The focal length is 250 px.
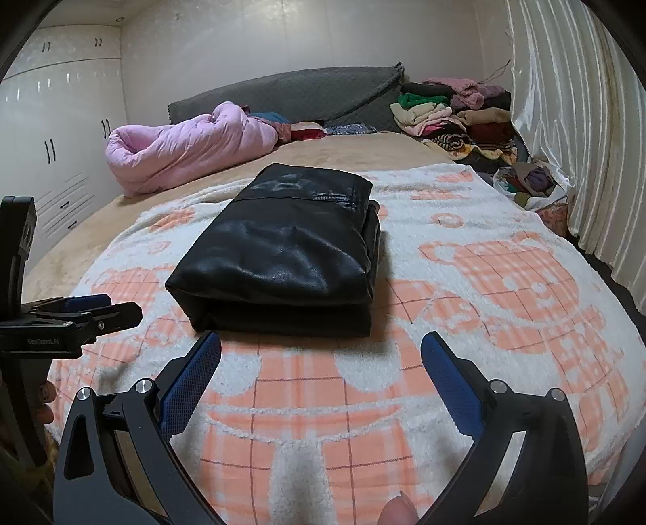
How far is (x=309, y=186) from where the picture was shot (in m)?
0.326

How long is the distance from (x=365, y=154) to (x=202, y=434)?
3.464 feet

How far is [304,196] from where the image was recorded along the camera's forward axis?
1.018 feet

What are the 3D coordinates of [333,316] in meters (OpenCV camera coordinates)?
(0.010, 0.046, 0.216)

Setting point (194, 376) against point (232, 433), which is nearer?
point (194, 376)

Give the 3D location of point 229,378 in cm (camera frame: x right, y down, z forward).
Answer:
(-8.4, 10.4, 19.9)

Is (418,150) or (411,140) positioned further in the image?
(411,140)

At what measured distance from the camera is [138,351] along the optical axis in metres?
0.219

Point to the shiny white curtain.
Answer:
(573, 121)

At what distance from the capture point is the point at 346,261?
0.193 meters

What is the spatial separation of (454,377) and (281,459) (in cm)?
14.3

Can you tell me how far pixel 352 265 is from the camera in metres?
0.190

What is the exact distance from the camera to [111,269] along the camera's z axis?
15.39 inches

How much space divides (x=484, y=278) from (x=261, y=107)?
2.162m

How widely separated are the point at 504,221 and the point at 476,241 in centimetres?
12.6

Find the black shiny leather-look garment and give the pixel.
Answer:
[283,250]

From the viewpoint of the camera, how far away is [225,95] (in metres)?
1.719

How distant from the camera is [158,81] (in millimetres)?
1637

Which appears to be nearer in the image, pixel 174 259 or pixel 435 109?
pixel 174 259
